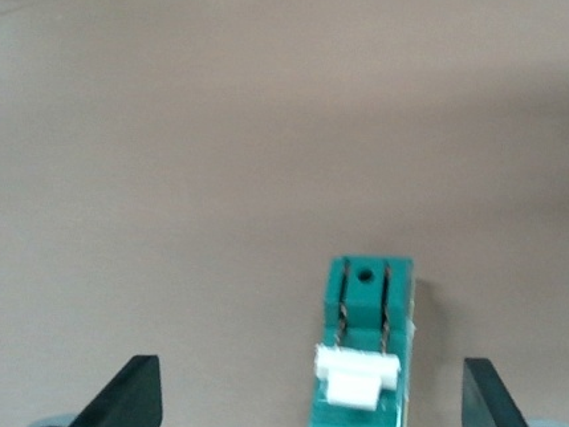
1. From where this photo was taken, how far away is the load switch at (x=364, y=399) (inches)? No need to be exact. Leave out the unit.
9
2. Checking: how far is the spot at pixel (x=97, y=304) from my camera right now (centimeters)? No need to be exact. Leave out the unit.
36
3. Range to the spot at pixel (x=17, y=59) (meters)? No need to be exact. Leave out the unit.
0.62
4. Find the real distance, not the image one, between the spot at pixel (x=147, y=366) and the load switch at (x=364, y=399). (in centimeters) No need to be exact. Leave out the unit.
12
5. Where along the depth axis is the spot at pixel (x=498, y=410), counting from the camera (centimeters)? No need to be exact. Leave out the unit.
12
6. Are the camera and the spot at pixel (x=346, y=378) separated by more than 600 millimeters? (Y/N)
N
